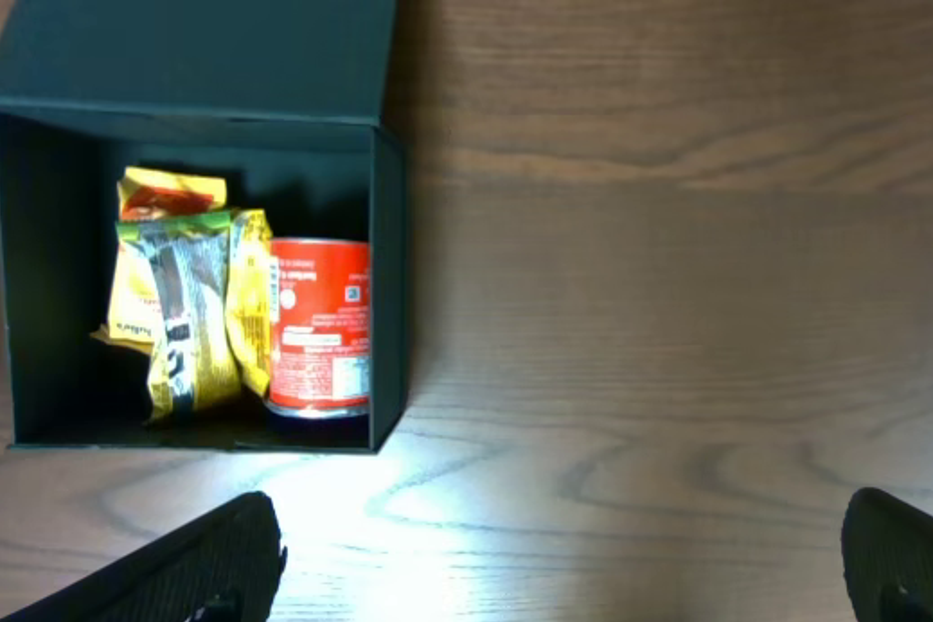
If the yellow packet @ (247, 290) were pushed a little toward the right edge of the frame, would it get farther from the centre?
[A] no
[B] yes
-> A
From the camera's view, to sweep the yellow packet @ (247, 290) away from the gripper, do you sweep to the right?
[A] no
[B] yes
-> A
